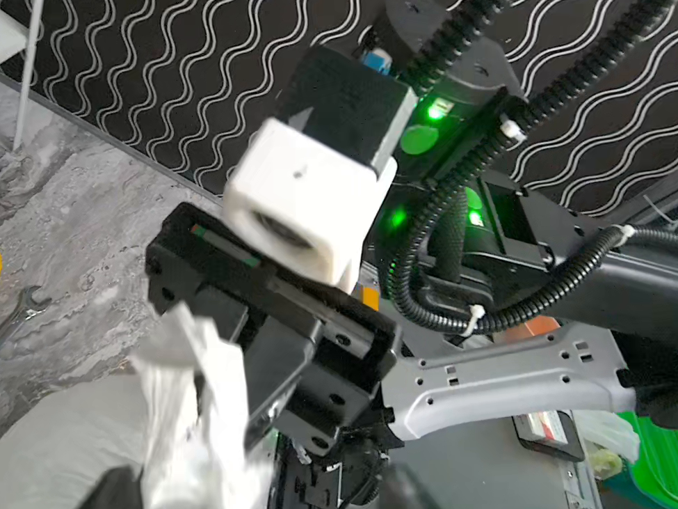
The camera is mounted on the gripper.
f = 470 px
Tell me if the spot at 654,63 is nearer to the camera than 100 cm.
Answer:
yes
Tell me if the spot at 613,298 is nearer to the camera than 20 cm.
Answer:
no
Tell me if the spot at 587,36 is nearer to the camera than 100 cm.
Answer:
yes
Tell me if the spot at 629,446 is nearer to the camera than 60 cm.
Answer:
no
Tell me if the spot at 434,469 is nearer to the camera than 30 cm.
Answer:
no
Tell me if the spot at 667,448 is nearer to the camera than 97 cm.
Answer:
no
